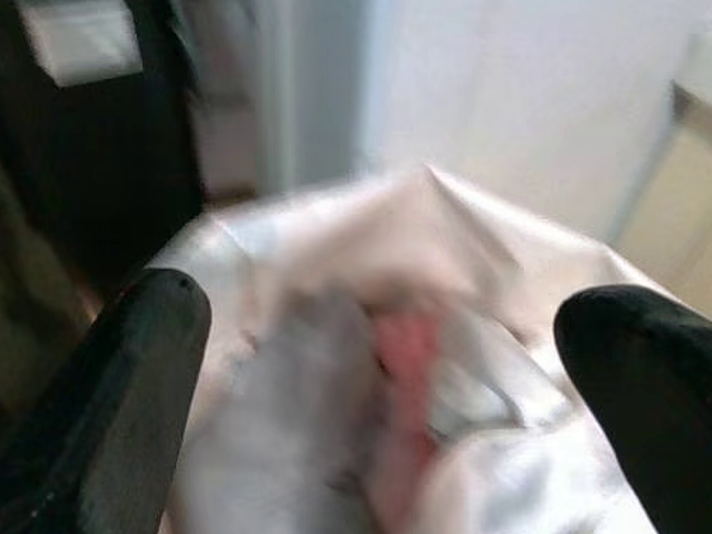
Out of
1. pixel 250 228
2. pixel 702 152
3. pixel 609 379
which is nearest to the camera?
pixel 609 379

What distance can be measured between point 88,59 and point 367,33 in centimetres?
23.8

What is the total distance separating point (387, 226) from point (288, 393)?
117 mm

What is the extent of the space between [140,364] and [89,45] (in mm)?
408

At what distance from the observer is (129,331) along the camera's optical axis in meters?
0.075

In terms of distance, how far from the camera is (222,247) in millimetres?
276

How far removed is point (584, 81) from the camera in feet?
1.120

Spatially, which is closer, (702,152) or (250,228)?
(250,228)

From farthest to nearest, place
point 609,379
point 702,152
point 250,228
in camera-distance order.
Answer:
point 702,152
point 250,228
point 609,379

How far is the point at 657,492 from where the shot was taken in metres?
0.079

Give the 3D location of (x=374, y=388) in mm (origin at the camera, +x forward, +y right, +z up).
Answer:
(380, 12, -81)

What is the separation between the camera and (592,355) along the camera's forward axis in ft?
0.298

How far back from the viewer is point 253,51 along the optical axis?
1.360 feet

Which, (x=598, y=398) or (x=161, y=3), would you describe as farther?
(x=161, y=3)

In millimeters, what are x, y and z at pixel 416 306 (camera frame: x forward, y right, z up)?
(372, 39, -26)

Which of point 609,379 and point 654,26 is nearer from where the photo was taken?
point 609,379

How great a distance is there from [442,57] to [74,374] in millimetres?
271

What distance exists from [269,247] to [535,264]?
0.155m

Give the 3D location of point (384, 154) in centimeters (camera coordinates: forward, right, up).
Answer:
(32.5, 1.6, 6.4)

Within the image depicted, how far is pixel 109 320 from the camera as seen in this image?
80mm

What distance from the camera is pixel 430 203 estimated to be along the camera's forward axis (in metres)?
0.333

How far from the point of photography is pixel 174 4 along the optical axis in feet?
1.374

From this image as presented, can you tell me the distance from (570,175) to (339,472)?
24.8 centimetres
